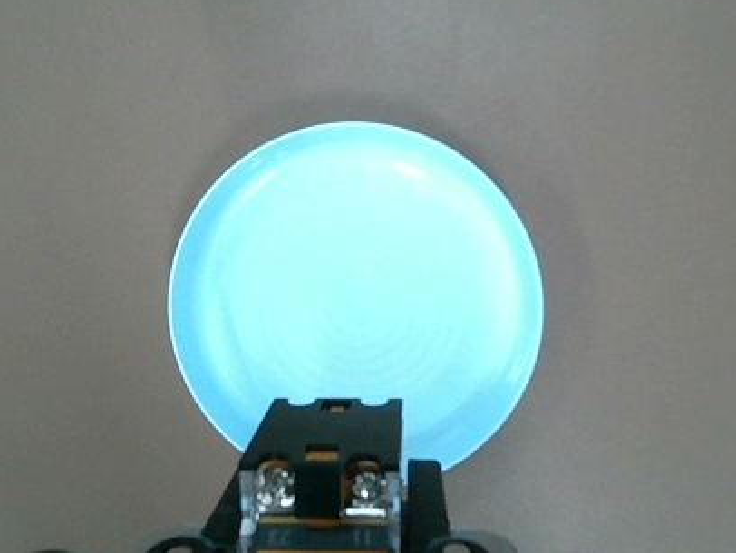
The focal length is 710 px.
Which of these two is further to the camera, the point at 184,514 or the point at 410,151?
the point at 184,514

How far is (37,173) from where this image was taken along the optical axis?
0.366 m

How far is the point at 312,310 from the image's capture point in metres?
0.365

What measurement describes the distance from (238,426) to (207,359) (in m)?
0.038

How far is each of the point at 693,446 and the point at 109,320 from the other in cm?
31.8

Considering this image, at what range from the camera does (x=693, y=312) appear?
36.2 centimetres

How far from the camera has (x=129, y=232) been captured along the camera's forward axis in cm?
36.8

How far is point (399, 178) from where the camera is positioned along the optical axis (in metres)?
0.353

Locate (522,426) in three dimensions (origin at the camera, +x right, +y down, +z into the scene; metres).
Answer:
(0.082, 0.080, 0.374)

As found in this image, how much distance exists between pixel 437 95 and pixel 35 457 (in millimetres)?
290

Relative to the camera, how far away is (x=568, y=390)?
0.370 meters

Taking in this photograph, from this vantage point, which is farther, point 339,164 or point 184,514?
point 184,514

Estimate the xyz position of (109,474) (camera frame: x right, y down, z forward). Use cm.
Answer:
(-14.1, 10.7, 38.7)

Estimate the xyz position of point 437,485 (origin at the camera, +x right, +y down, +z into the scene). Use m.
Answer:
(0.015, 0.044, 0.149)

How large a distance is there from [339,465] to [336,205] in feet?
0.793

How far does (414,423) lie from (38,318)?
207mm

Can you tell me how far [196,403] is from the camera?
1.245ft

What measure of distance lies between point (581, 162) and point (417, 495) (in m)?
0.255

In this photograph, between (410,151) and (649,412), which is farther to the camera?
(649,412)

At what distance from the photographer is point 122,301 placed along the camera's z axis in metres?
0.373

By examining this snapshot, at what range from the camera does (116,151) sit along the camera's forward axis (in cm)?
36.3
